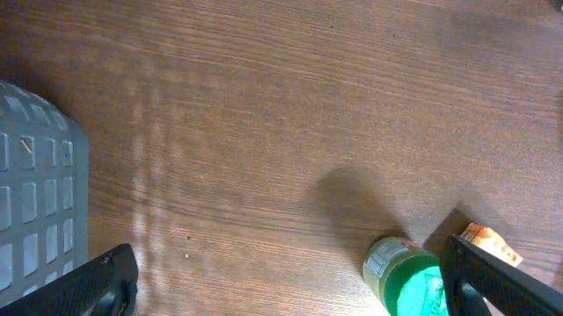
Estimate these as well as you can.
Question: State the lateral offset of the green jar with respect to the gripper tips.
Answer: Right 10.0 cm.

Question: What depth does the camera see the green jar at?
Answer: 23.8 cm.

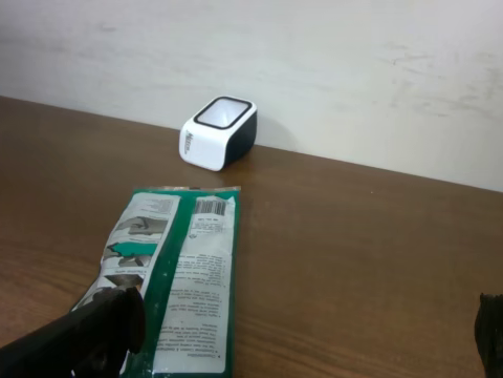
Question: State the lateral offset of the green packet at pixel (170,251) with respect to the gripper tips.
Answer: Left 13.1 cm.

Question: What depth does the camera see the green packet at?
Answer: 33.6 cm.

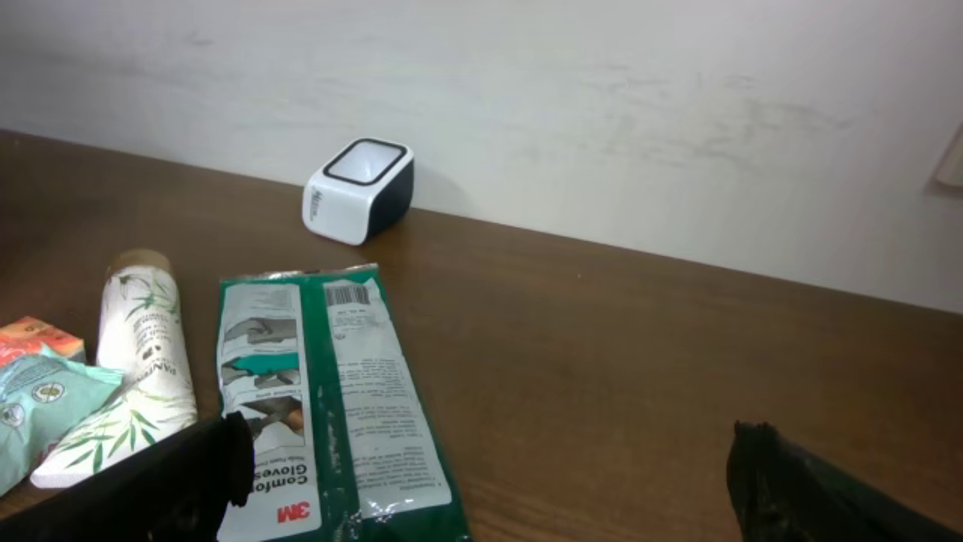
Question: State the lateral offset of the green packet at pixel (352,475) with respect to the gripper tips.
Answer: Left 7.0 cm.

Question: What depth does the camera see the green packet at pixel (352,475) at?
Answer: 27.0 cm.

